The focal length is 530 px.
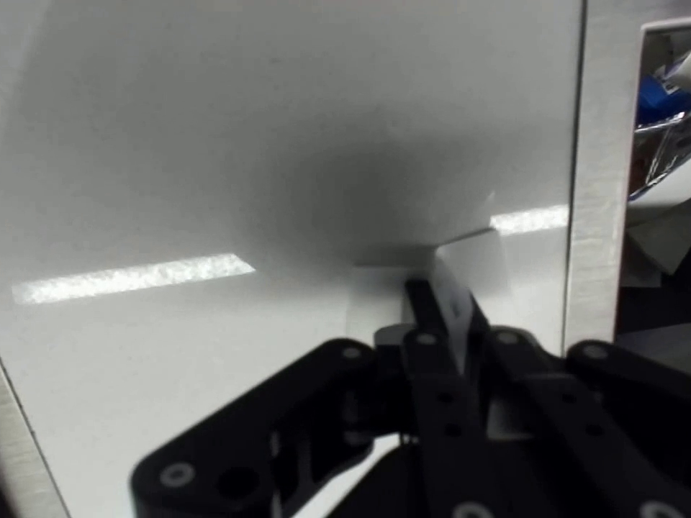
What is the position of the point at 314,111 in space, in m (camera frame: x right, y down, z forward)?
(-0.009, -0.041, 0.147)

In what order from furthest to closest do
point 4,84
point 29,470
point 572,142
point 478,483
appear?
1. point 29,470
2. point 572,142
3. point 4,84
4. point 478,483

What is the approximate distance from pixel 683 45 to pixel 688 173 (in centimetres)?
8.0

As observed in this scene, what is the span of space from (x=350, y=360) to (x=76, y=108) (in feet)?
0.32

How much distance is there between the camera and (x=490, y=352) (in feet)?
0.40

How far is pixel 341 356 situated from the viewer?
0.12m

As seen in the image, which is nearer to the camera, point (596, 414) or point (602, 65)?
point (596, 414)

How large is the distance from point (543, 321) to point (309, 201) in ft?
0.30

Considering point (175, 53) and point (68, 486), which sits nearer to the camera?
point (175, 53)

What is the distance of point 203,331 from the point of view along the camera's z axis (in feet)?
0.55

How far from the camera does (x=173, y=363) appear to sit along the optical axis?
0.17m

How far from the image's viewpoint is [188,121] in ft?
0.47

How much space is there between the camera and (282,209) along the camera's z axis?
156mm

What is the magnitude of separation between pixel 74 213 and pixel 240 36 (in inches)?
2.69

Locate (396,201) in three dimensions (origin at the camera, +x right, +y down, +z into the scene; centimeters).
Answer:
(1.5, -1.7, 15.9)

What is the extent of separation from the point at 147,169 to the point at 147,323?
0.05 m

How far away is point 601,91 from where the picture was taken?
0.499 feet

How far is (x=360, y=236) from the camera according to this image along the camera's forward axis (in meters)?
0.16

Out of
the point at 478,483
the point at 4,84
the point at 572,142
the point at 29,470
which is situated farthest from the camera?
the point at 29,470

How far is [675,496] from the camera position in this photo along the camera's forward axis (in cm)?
7.3

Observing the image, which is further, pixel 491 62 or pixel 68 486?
pixel 68 486

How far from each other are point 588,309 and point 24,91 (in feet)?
0.60

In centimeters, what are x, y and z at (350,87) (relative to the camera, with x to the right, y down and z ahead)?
(0.1, -4.7, 14.5)
